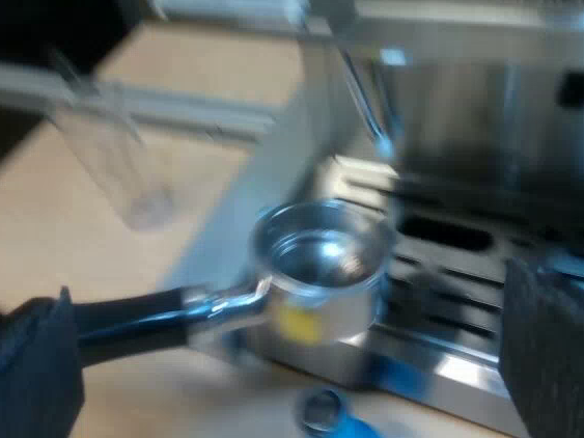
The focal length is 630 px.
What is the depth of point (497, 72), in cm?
32.4
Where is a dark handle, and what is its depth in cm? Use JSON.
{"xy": [122, 327], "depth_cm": 25.9}
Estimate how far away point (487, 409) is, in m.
0.313
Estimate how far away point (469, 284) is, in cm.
35.3
